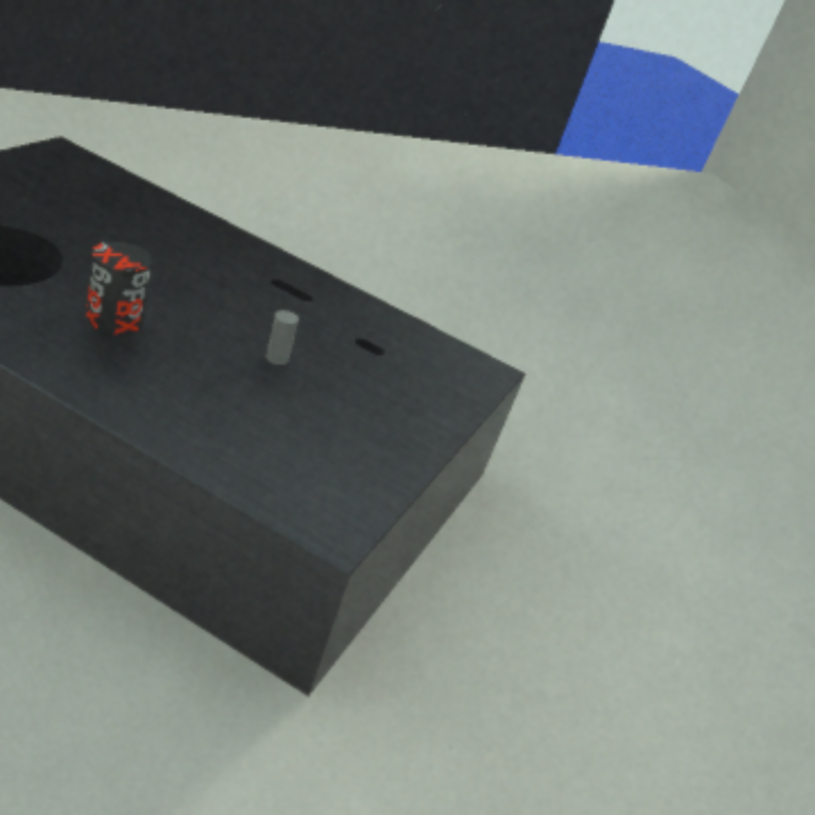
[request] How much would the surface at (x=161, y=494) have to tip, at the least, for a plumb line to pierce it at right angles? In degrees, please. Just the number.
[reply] 90
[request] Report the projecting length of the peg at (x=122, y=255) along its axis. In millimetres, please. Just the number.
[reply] 21
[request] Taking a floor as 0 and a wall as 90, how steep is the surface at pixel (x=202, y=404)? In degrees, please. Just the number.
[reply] 0
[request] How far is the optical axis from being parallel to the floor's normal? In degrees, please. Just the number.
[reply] 56
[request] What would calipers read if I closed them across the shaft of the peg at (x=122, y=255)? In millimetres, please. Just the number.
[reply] 16
